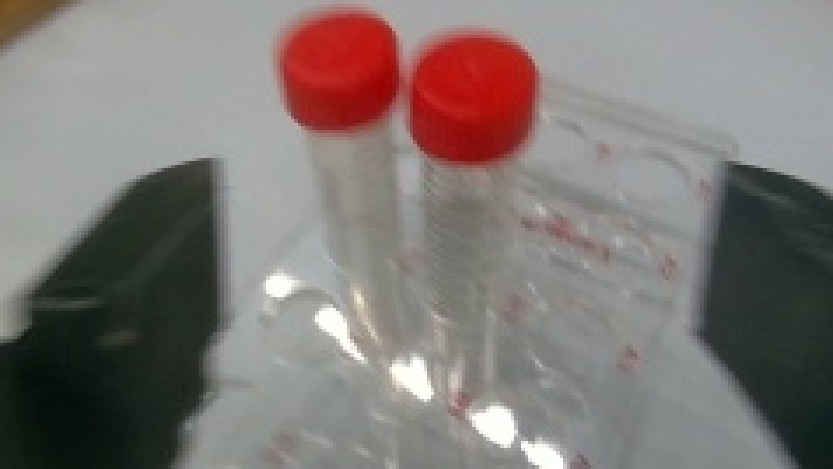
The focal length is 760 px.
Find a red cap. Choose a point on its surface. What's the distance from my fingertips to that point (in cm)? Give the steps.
Where the fingertips would meet: at (447, 215), depth ≈ 11.2 cm
Red cap: at (474, 89), depth ≈ 11.6 cm
Forward = object depth - fingertip depth = 11.6 - 11.2 = 0.4 cm
Right of the fingertips ≈ 0.4 cm
Down from the fingertips ≈ -1.9 cm
Straight-line distance = sqrt(forward^2 + right^2 + down^2) = sqrt(0.4^2 + 0.4^2 + (-1.9)^2) = 2.0 cm
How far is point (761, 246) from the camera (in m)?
0.08
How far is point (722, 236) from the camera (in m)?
0.09
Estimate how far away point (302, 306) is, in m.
0.24
